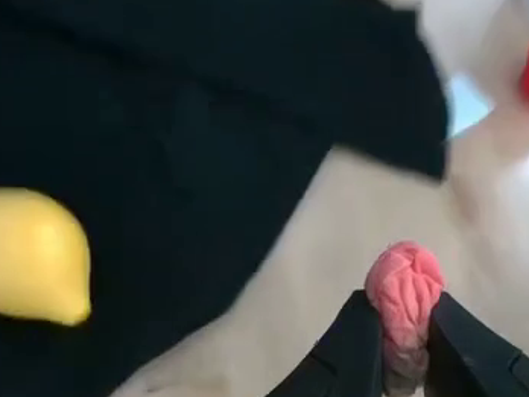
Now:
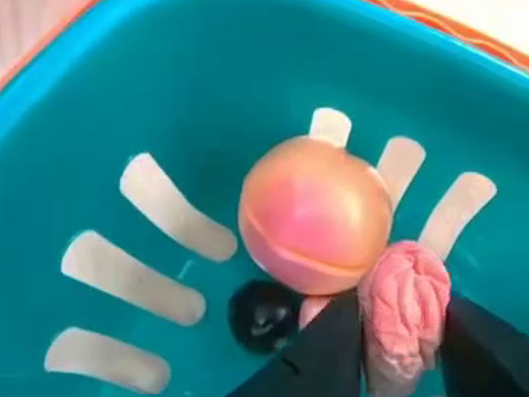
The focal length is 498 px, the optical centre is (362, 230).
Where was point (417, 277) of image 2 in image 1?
moved
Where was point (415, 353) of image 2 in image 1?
moved
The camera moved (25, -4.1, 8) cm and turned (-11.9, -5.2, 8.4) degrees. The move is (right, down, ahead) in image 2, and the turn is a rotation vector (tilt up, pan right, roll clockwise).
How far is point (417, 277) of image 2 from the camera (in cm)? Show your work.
Same point in image 1: it moved, so can't triangulate
Estimated depth ≈ 9.8 cm
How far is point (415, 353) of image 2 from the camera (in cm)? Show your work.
Same point in image 1: it moved, so can't triangulate
Estimated depth ≈ 9.4 cm
